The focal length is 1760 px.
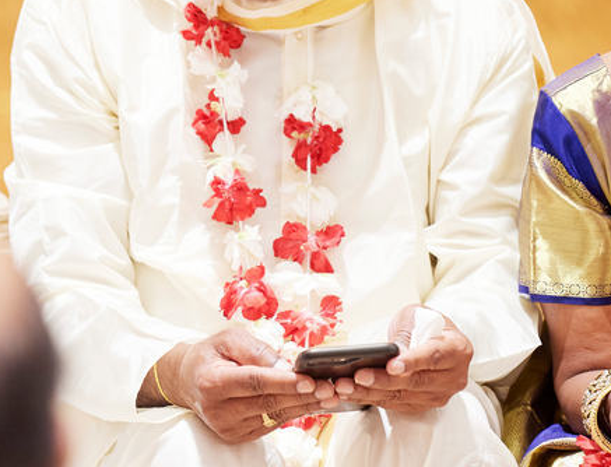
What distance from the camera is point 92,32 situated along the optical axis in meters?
4.08

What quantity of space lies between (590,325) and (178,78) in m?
1.10

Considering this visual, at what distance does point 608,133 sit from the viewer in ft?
12.6

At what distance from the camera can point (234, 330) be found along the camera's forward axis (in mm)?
3652

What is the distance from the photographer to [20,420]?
6.82 ft

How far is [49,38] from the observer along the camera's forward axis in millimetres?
4078

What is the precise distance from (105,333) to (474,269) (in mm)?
823

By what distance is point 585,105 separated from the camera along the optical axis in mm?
3854

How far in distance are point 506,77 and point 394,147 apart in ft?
1.01

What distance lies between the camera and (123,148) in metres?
4.05

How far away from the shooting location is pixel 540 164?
385 centimetres

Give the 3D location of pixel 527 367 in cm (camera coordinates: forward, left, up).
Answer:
(408, -52, -31)

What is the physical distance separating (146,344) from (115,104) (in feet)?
1.98

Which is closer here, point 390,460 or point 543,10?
point 390,460

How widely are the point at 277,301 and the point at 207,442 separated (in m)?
0.47

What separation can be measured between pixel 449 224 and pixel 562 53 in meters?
2.48

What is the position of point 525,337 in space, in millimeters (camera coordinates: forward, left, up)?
(3853, -481, -229)

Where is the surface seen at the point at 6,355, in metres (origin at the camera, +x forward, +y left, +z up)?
(2.08, 0.35, -0.14)

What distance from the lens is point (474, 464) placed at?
11.9 ft
